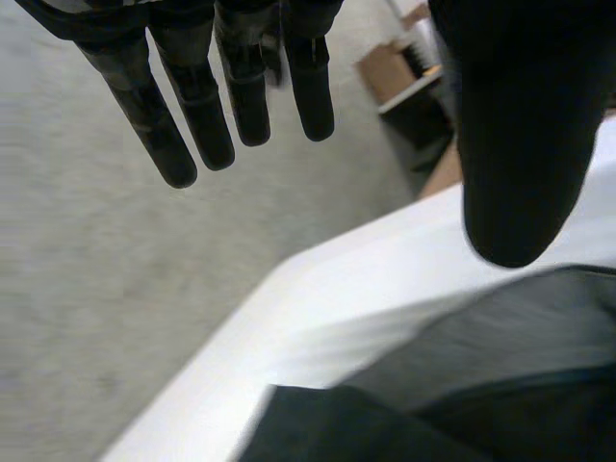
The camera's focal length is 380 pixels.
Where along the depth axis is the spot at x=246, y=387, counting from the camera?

19.1 in

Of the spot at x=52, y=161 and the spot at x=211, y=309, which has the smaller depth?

the spot at x=52, y=161

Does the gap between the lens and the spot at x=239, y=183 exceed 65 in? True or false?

false

